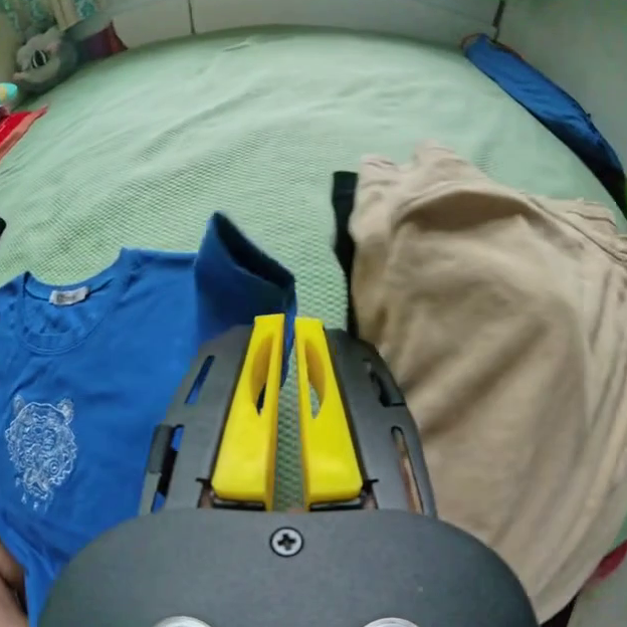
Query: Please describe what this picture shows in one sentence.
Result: A gripper with yellow fingertips is held over a pale green covered surface, between a blue T-shirt with a light animal-face design and a beige piece of fabric.
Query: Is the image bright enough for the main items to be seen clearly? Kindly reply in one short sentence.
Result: Yes, the lighting is adequate and the main items are clearly visible.
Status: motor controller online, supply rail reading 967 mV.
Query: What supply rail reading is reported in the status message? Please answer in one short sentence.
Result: The reported supply rail reading is 967 mV.
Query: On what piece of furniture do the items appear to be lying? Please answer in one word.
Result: Bed
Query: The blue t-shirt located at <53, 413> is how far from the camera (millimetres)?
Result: approx. 224 millimeters
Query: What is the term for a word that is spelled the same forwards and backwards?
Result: A palindrome
